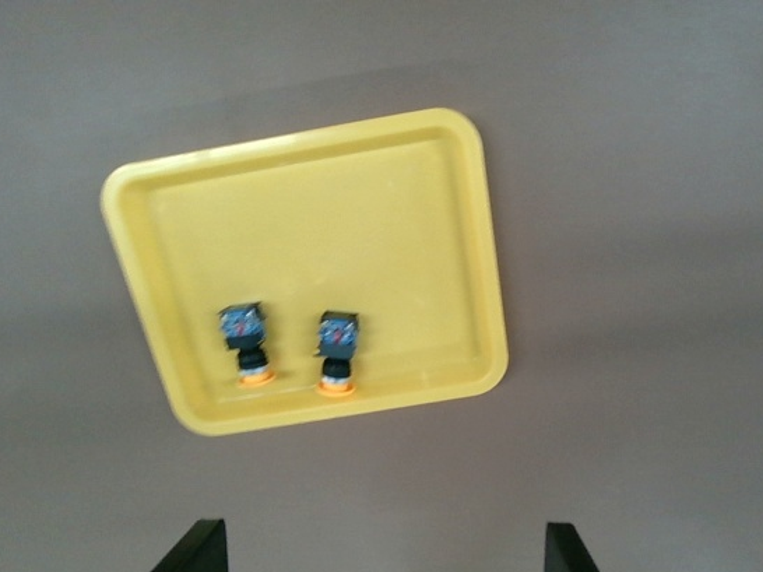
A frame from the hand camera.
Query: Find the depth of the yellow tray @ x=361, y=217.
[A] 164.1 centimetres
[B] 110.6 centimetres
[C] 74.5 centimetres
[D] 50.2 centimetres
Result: D
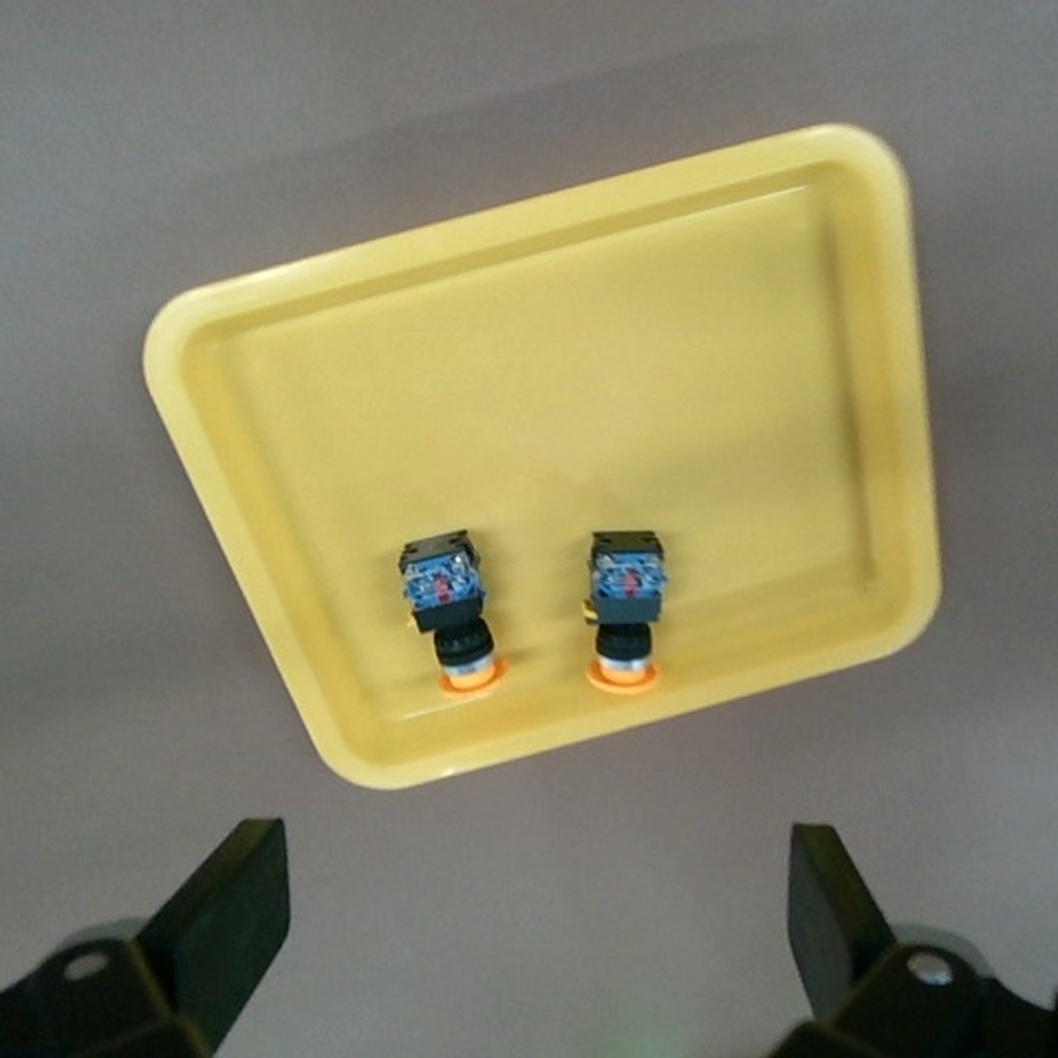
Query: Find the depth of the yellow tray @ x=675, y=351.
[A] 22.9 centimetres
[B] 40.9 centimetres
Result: B
